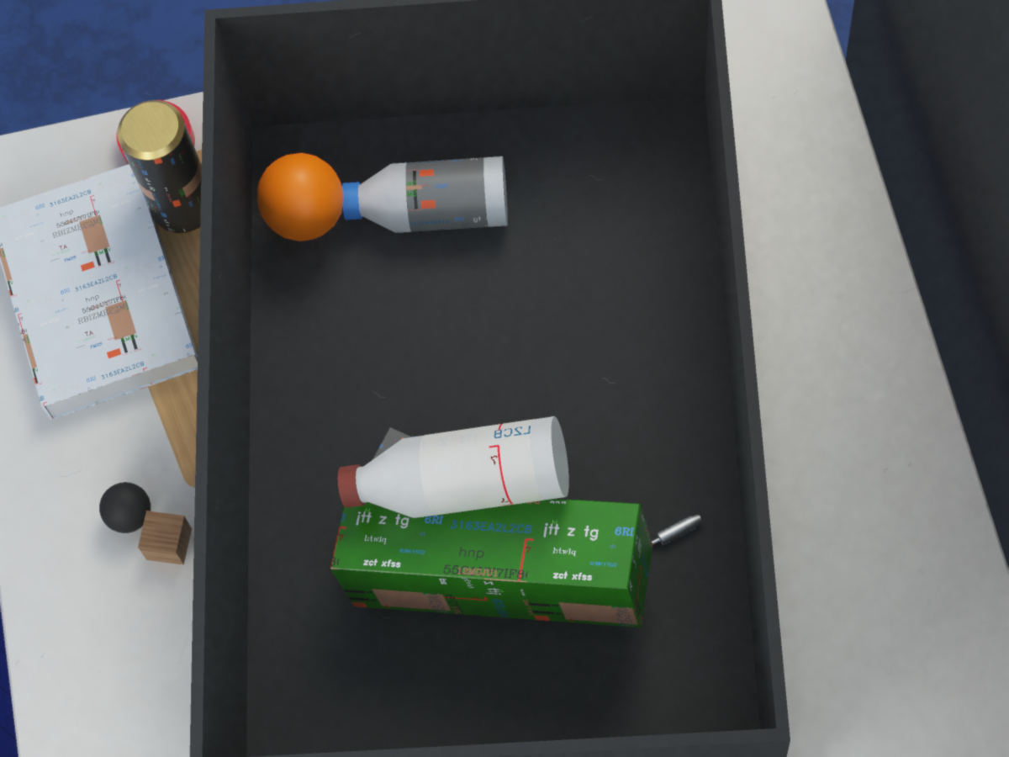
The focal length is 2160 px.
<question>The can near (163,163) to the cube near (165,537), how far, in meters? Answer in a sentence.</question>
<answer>Going straight from the can near (163,163) to the cube near (165,537) covers 0.29 metres.</answer>
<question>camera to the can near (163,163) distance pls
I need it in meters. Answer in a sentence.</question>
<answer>The z-distance from the camera to the can near (163,163) is 1.69 metres.</answer>
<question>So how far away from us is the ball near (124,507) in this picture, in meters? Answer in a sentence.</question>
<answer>Relative to the camera, the ball near (124,507) sits at a depth of 1.66 metres.</answer>
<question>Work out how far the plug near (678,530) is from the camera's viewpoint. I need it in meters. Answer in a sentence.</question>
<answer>Measured from the camera, the plug near (678,530) is 1.65 metres away.</answer>
